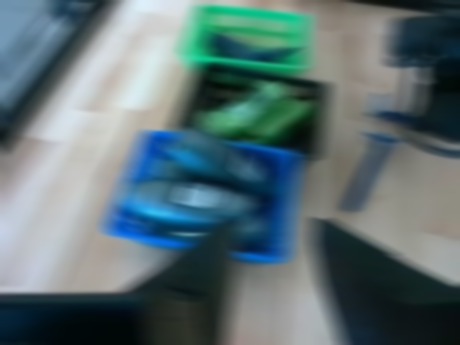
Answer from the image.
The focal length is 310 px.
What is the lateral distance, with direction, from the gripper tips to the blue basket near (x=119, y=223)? The left-right offset of the blue basket near (x=119, y=223) with respect to the end effector is 12.3 cm to the left.
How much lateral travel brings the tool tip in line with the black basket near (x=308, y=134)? The lateral move that lines the hand up with the black basket near (x=308, y=134) is 6.1 cm to the right.
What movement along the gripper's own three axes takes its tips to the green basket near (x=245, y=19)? Expressed in the hand's own frame, the displacement to the green basket near (x=245, y=19) is 1.5 cm to the left, 11.4 cm up and 39.2 cm forward.
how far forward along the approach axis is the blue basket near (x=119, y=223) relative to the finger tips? Along where the gripper points, the separation between its tips and the blue basket near (x=119, y=223) is 14.2 cm.
